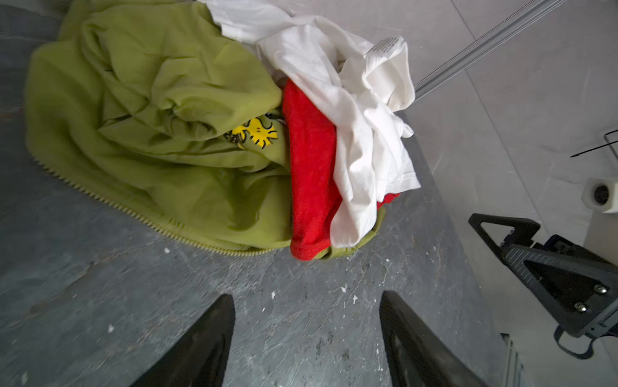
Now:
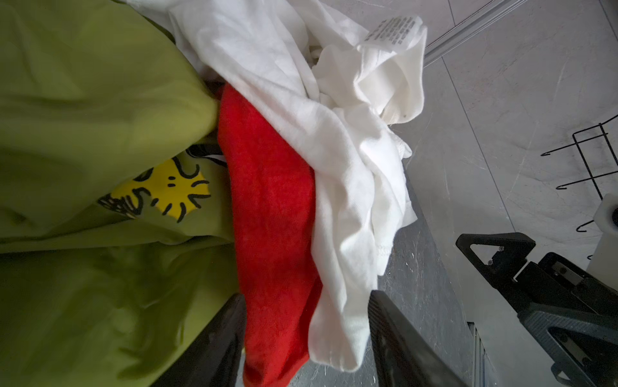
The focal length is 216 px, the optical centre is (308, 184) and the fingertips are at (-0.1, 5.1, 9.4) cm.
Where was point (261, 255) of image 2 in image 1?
[305, 170]
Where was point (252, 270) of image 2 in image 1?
[299, 177]
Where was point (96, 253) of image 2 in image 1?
[214, 173]
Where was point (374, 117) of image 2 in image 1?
[373, 96]
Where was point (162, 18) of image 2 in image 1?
[251, 48]
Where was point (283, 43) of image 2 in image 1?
[320, 58]
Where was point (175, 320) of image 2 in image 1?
[253, 210]
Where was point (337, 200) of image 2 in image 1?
[348, 141]
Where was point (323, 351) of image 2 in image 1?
[339, 237]
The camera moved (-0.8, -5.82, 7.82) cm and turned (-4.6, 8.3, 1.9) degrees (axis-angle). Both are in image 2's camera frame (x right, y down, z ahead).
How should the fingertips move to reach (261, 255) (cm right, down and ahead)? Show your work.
Match in image 1: (305, 170)
Lens distortion: small
With the camera's turn undone = (305, 170) rotated by (4.6, -8.3, -1.9) degrees = (272, 153)
Parallax in y = 153 - 255 = -102 px
Pixels from centre = 153 - 184 = -31 px
Depth = (focal length * move down - pixels from centre * move ahead) / parallax = (216 * (-5.82) - (-31) * 7.82) / (-102) = (-1257.12 - (-242.42)) / (-102) = -1014.7 / (-102) = 9.9 cm
Right of the camera ~ -2.2 cm
Down from the camera ~ 3.1 cm
From the fingertips = (right, down, depth) - fingertips = (-2.2, 3.1, 9.9) - (-0.1, 5.1, 9.4) = (-2.1, -2.0, 0.5) cm
Is that point where the fingertips would close? maybe
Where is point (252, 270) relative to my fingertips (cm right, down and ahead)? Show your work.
Match in image 1: (299, 177)
Lens distortion: small
With the camera's turn undone = (299, 177) rotated by (4.6, -8.3, -1.9) degrees = (267, 160)
Parallax in y = 160 - 270 = -110 px
Pixels from centre = 160 - 184 = -24 px
Depth = (focal length * move down - pixels from centre * move ahead) / parallax = (216 * (-5.82) - (-24) * 7.82) / (-110) = (-1257.12 - (-187.68)) / (-110) = -1069.44 / (-110) = 9.7 cm
Right of the camera ~ -2.5 cm
Down from the camera ~ 3.6 cm
From the fingertips = (right, down, depth) - fingertips = (-2.5, 3.6, 9.7) - (-0.1, 5.1, 9.4) = (-2.4, -1.5, 0.3) cm
Is that point where the fingertips would close? maybe
